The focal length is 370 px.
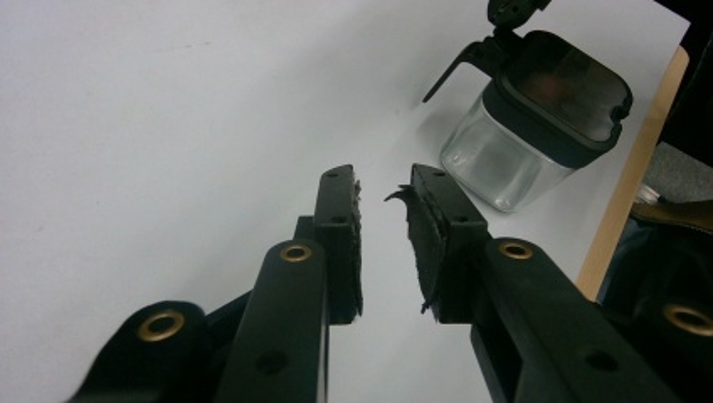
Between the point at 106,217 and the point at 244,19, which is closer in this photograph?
the point at 106,217

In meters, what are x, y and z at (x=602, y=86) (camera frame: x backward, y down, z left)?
(-0.211, -0.067, -0.143)

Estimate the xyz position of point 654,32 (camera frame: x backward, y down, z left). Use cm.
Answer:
(-43.9, -20.5, -36.1)

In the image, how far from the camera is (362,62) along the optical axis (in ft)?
0.997

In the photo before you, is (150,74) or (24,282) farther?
(150,74)

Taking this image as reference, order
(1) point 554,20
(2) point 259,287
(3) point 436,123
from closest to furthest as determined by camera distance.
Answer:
(2) point 259,287 → (3) point 436,123 → (1) point 554,20

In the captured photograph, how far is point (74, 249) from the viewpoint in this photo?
0.636ft

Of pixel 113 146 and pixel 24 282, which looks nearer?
pixel 24 282

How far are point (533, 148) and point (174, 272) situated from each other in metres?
0.214

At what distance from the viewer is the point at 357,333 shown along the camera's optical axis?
0.206 m

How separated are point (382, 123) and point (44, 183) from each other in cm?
21.7

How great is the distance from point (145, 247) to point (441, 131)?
0.721ft

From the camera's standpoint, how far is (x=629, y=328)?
61 mm

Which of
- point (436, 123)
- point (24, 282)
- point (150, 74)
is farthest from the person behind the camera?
point (436, 123)

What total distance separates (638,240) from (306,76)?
36.6 cm

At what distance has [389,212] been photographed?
0.247 metres

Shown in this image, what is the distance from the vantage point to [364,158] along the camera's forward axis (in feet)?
0.858

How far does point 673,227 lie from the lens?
37.2 cm

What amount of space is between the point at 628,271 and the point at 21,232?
0.442 m

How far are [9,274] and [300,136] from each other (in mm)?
175

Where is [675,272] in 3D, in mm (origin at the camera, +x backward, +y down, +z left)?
(-299, 59, -263)

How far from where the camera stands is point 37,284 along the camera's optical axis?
0.183 meters

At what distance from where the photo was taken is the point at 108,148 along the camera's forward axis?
22.3 cm
